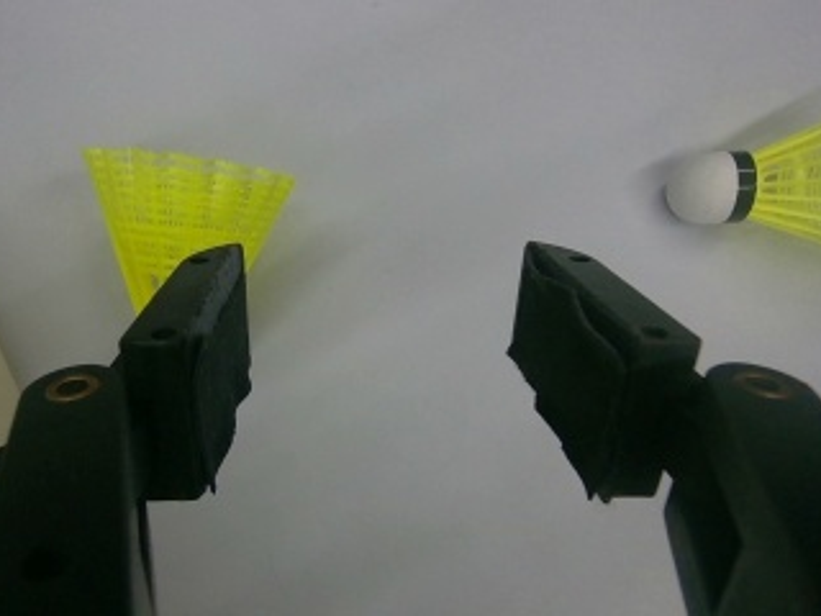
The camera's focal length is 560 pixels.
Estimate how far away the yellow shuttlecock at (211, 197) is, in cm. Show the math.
Physical span ≈ 5.2 cm
Edge pixels: (111, 230), (284, 174)
Apparent span = √((284 − 111)² + (230 − 174)²) = 182 px
Distance = focal length × physical span ÷ apparent span = 560 × 5.2 ÷ 182 = 16.0 cm
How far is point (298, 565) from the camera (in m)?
0.192
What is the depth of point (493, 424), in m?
0.204
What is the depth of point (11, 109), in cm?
20.4
